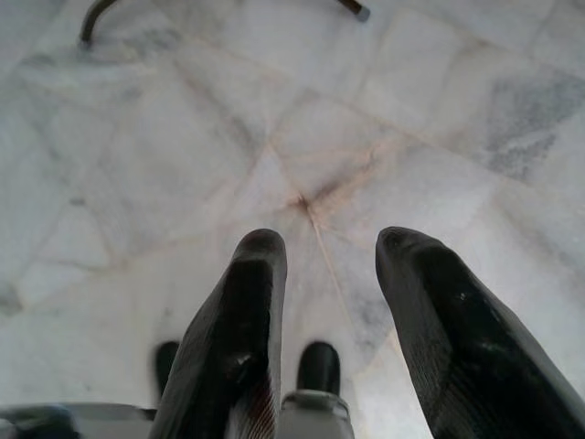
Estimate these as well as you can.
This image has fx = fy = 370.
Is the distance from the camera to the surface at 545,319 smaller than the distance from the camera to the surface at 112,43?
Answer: yes
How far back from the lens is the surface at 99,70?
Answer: 863 mm
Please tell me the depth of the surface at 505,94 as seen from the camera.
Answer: 730 mm
